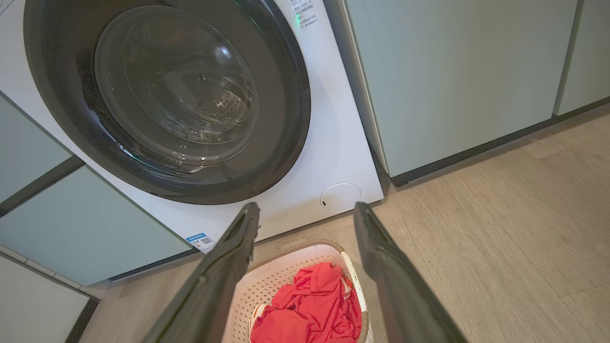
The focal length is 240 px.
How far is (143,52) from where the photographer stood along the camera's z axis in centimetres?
40.5

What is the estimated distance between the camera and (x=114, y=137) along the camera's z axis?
0.487 m

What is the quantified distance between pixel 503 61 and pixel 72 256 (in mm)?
1336

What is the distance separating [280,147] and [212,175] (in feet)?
0.619

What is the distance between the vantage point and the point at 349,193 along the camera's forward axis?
638 millimetres

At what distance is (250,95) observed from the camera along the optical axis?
1.494ft

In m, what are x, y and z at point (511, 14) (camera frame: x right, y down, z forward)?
(0.388, -0.292, 0.415)

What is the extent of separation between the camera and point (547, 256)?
0.431 meters

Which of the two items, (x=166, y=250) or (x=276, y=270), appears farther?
(x=166, y=250)

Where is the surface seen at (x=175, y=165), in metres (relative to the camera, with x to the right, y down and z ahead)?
(-0.302, -0.013, 0.553)

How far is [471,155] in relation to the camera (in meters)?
0.624

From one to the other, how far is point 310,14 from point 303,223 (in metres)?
0.533

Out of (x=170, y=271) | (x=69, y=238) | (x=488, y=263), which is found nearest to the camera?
(x=488, y=263)

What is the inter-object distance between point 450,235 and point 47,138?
0.930 meters

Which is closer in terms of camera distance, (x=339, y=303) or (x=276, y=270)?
(x=339, y=303)

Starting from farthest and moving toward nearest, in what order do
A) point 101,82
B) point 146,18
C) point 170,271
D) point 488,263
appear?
1. point 170,271
2. point 488,263
3. point 101,82
4. point 146,18

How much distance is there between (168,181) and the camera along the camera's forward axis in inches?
21.84

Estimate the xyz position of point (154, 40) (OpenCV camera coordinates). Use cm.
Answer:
(-25.2, -22.0, 39.0)

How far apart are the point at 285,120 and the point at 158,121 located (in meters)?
0.283

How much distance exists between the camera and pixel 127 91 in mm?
451

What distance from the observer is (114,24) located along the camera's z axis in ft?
1.152

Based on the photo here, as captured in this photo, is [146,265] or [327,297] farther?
[146,265]

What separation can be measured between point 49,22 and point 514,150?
1.028 m
